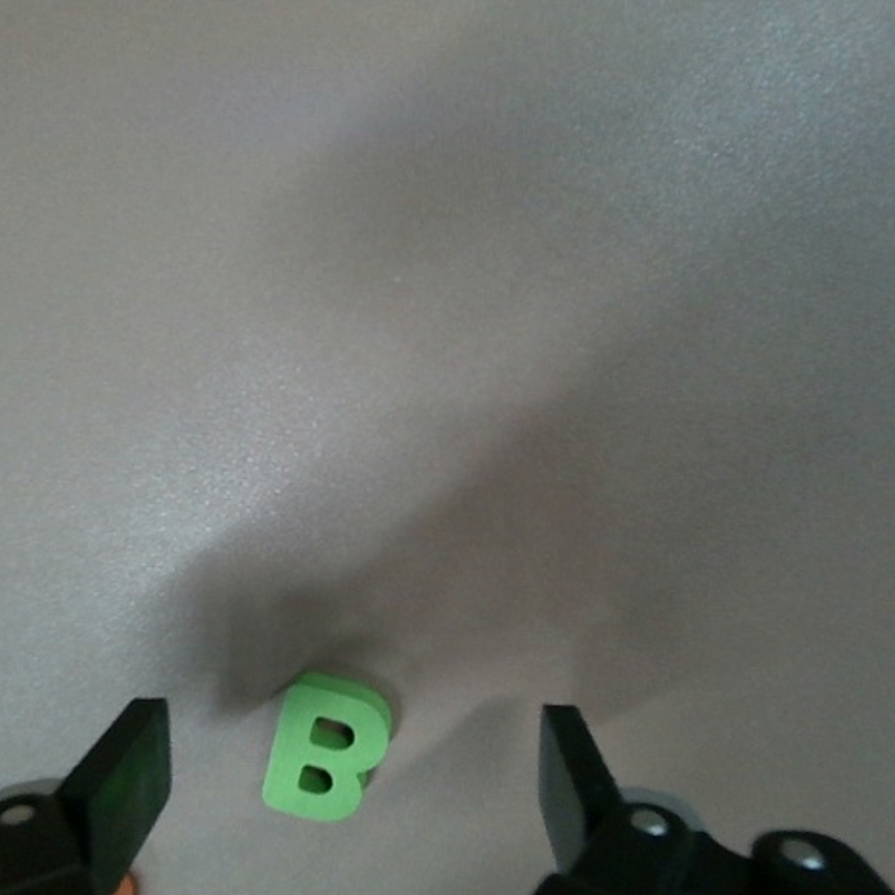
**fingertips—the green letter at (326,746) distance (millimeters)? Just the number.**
7

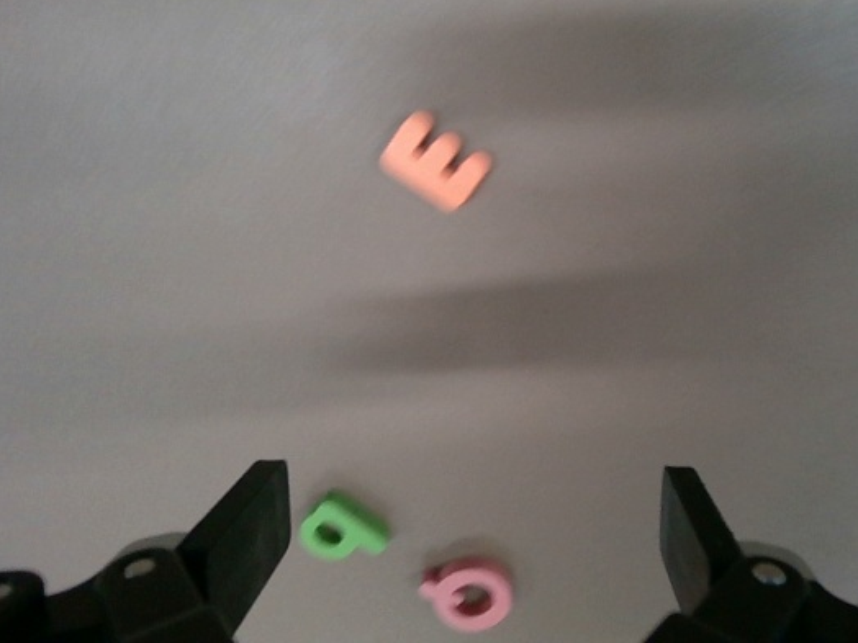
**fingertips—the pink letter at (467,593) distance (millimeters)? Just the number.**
135

